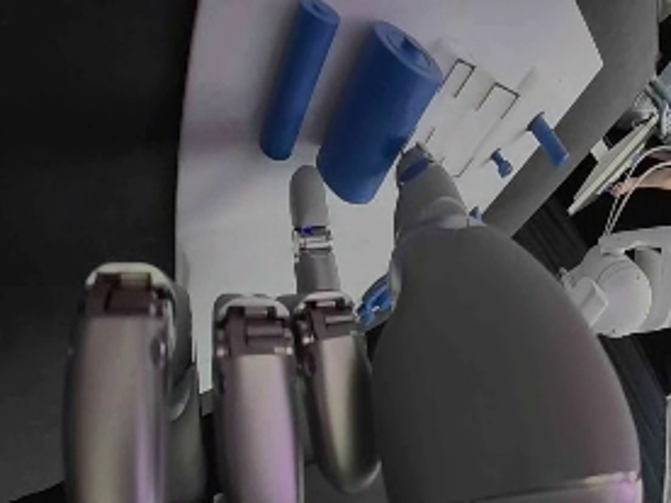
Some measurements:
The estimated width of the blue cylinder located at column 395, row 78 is 1.2 inches.
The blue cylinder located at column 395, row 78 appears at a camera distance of 4.5 inches.
